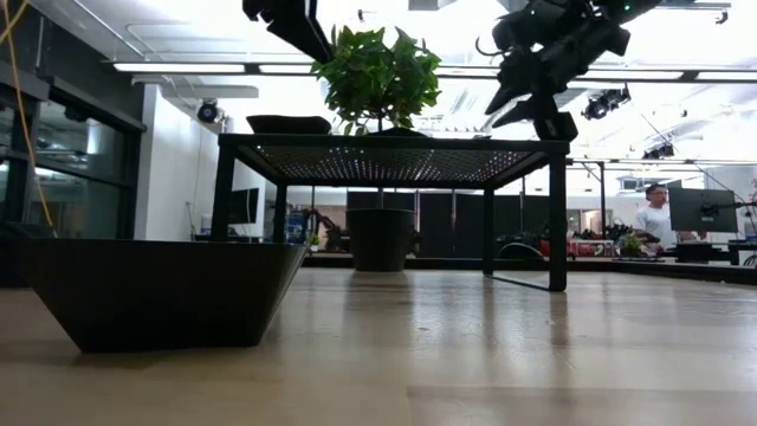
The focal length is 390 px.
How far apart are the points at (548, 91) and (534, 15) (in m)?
0.133
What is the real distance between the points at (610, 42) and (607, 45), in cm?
0.7
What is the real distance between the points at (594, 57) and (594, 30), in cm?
3.4
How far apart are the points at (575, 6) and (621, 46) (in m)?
0.085
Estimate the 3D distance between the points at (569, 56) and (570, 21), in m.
0.084
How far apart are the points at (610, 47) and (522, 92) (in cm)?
12.6
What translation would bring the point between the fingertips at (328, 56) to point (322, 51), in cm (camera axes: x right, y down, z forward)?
-0.4, 0.4, -2.4
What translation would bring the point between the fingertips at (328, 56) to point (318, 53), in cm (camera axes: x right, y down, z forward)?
-0.9, 0.6, -2.2
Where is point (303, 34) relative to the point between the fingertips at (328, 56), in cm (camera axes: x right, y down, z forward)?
-2.5, -1.1, -3.8
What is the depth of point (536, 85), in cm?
52.8
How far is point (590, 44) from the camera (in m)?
0.512
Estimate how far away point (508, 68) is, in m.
0.523
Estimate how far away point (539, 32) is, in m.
0.565
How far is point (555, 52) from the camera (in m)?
0.511
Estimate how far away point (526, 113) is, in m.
0.514
